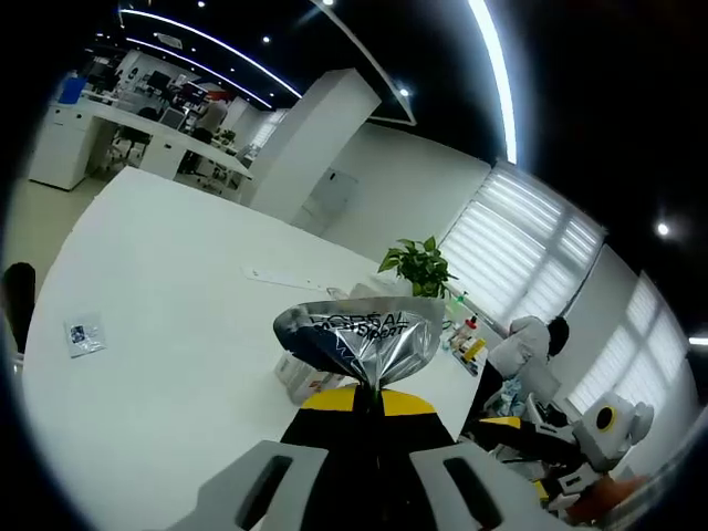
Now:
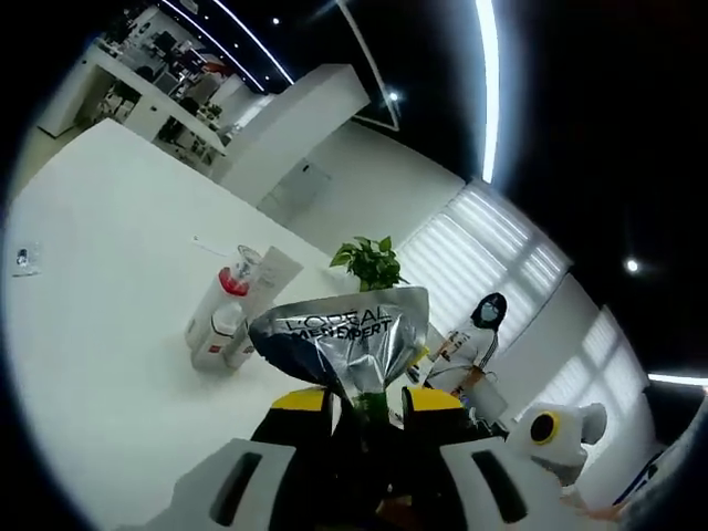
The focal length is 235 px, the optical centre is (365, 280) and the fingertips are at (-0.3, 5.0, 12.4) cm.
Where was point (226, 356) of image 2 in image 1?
[318, 385]
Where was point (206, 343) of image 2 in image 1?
[306, 379]
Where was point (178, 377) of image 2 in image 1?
[277, 412]
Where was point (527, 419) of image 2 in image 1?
[594, 410]
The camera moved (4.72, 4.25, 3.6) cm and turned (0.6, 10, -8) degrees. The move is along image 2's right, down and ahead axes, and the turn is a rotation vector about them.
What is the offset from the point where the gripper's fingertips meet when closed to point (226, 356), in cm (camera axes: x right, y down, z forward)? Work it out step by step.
In image 1: (318, 385)
Lens distortion: too large to triangulate
Depth: about 28.5 cm
Right of the camera: about -20.2 cm
Down from the camera: about 11.1 cm
Offset = (right, down, depth) - fingertips = (-20.2, 11.1, 28.5) - (-0.3, 5.0, 12.4) = (-19.9, 6.1, 16.1) cm
Is that point where the fingertips would close? no
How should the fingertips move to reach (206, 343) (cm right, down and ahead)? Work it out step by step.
In image 1: (306, 379)
Lens distortion: too large to triangulate
Depth: about 22.9 cm
Right of the camera: about -19.2 cm
Down from the camera: about 7.6 cm
Offset = (right, down, depth) - fingertips = (-19.2, 7.6, 22.9) - (-0.3, 5.0, 12.4) = (-18.9, 2.6, 10.5) cm
Is that point where the fingertips would close? no
